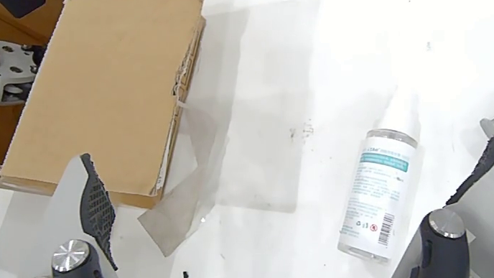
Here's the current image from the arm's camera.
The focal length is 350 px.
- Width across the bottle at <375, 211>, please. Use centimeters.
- 4 cm.
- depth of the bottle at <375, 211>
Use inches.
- 10 in.
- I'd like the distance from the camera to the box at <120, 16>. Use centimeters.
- 24 cm.
